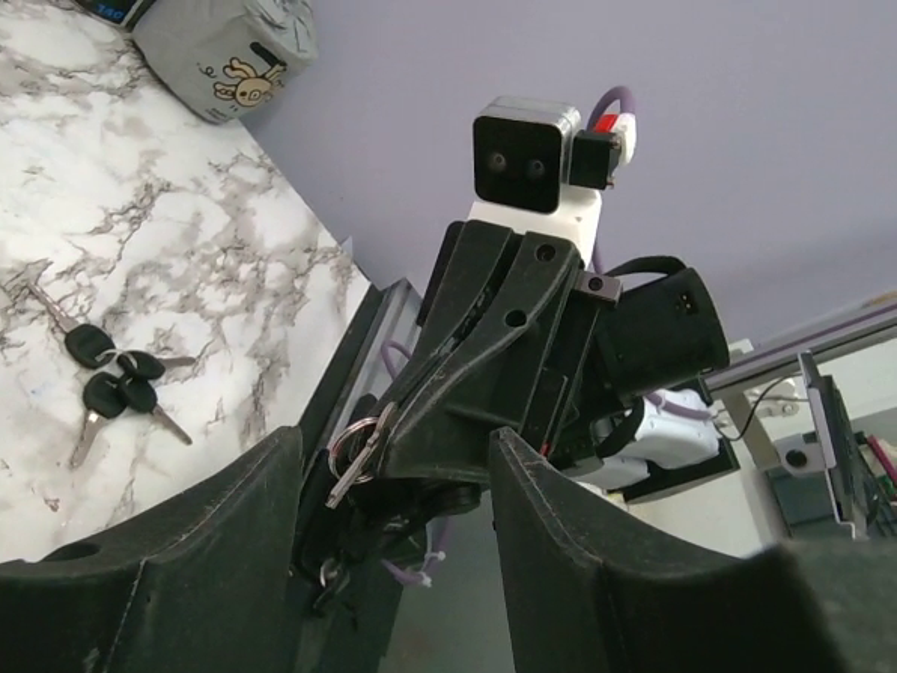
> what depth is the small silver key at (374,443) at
about 6.8 inches
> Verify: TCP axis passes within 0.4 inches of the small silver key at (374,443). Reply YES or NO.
NO
